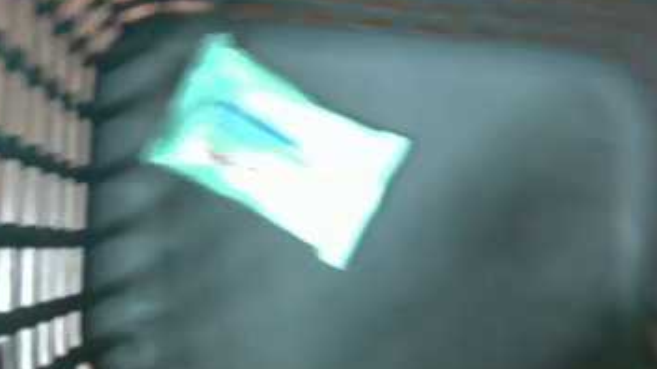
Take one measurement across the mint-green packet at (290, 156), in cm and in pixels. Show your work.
True size ≈ 14.0 cm
Edges: (178, 93), (379, 206)
Size in the image = √((379 - 178)² + (206 - 93)²) = 231 px
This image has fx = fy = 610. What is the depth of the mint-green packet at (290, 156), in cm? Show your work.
Depth = focal length × true size / size in the image = 610 × 14.0 / 231 = 37.0 cm
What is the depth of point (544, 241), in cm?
39.4
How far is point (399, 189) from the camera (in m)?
0.38
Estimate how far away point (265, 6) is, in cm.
33.4
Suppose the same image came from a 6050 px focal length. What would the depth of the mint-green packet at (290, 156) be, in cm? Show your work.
Depth = focal length × true size / size in the image = 6050 × 14.0 / 231 = 366.7 cm
